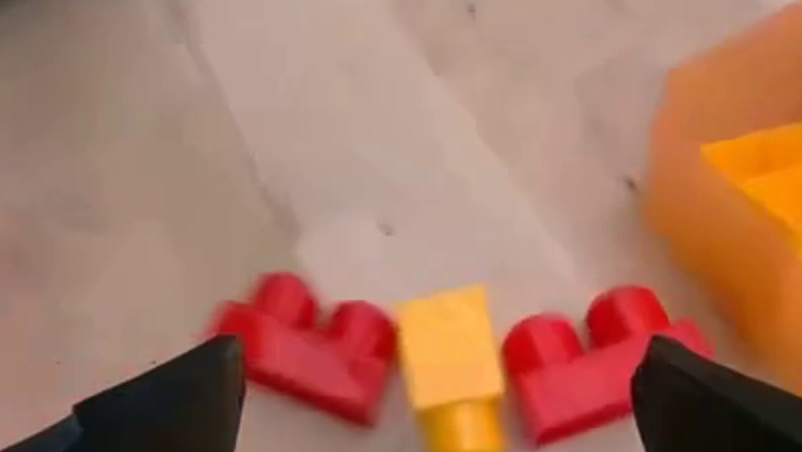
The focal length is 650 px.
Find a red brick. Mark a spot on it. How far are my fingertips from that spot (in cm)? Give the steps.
Where the fingertips would meet: at (443, 357), depth ~ 10.9 cm
Red brick: at (307, 345), depth ~ 25.4 cm
Forward = object depth - fingertip depth = 25.4 - 10.9 = 14.5 cm
Right of the fingertips ~ -3.9 cm
Down from the fingertips ~ 2.0 cm
Distance = sqrt(forward**2 + right**2 + down**2) = sqrt(14.5**2 + (-3.9)**2 + 2.0**2) = 15.1 cm
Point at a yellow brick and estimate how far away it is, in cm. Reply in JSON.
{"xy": [449, 371], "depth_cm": 23.7}
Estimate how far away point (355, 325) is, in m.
0.26
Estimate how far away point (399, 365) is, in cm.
26.5
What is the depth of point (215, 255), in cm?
29.7
